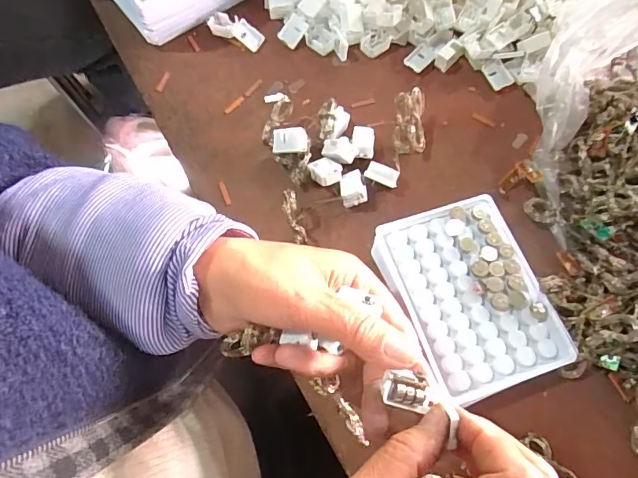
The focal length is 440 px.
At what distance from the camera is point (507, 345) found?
29.4cm

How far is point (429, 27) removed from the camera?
42.1 centimetres

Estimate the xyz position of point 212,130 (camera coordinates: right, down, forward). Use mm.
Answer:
(-94, -96, 387)

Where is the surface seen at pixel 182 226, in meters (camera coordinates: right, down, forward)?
(-0.079, -0.007, 0.254)

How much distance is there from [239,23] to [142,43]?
3.71 inches

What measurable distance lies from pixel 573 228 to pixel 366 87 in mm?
216

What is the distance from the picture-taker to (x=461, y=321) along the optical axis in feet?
0.981

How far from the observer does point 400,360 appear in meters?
0.218

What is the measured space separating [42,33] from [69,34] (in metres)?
0.037

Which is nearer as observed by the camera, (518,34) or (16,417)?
(16,417)

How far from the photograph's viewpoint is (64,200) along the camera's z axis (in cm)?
27.1

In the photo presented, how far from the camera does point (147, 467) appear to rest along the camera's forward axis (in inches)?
10.74

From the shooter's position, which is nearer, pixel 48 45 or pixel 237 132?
pixel 237 132

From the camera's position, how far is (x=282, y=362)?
236 mm

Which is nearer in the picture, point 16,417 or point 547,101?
point 16,417

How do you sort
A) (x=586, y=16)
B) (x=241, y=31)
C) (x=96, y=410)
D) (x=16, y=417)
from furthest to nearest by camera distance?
(x=241, y=31), (x=586, y=16), (x=96, y=410), (x=16, y=417)

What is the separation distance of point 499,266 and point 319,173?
0.153 m

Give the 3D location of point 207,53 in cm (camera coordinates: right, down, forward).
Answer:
(-10.8, -17.9, 42.6)

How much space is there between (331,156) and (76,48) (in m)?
0.576

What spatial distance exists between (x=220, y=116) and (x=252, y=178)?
0.069 meters

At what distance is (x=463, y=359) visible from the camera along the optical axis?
290 millimetres

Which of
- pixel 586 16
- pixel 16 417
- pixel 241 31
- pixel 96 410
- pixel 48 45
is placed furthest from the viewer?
pixel 48 45

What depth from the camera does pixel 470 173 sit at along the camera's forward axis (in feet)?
1.262
